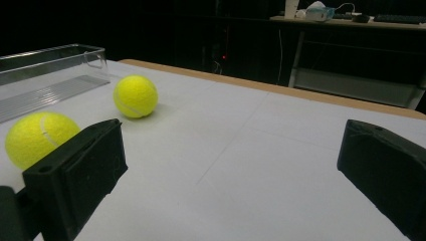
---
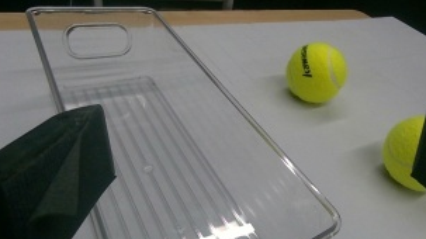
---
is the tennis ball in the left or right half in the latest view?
right
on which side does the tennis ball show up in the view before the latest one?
left
